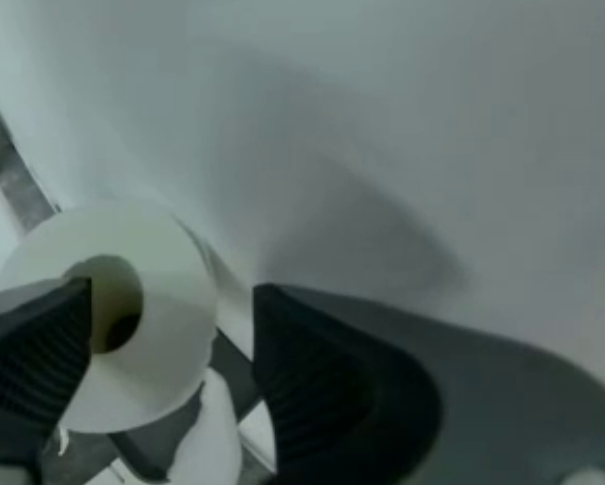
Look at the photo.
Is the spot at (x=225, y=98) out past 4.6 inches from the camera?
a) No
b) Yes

a

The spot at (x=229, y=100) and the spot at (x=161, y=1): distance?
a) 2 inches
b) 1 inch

b

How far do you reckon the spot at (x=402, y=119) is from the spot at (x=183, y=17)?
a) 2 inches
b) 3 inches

a

